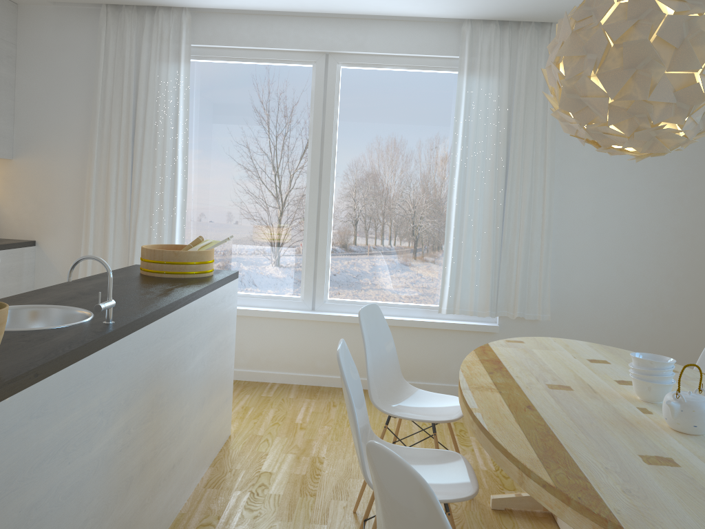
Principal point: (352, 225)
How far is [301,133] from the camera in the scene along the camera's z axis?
179 inches

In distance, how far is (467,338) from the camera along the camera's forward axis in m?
4.46

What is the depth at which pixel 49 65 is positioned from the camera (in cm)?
454

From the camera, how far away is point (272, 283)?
4.61 metres

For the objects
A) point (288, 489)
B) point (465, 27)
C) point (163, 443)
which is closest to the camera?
point (163, 443)

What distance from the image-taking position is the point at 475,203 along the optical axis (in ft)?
14.2

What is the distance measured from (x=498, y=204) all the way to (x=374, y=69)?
4.40ft

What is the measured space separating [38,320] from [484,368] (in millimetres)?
1720

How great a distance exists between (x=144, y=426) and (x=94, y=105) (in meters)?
3.02

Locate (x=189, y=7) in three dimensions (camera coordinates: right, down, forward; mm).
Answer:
(-1167, -1568, 4368)

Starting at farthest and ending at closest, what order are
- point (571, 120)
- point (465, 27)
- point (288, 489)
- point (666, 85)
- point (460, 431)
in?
point (465, 27)
point (460, 431)
point (288, 489)
point (571, 120)
point (666, 85)

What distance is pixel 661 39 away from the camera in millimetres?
1816

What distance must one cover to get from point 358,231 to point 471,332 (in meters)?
1.11

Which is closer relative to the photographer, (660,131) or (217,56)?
(660,131)

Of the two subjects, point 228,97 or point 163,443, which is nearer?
point 163,443

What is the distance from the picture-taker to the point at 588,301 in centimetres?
440

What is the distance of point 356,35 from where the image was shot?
14.5 ft

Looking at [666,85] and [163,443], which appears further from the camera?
[163,443]

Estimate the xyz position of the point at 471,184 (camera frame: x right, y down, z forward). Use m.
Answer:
(0.85, -0.29, 4.32)

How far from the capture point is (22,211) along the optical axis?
4.59m

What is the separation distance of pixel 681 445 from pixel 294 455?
2056 millimetres

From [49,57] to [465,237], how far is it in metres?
3.34

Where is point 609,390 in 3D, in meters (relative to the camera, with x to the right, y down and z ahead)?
(0.97, 0.62, 2.30)
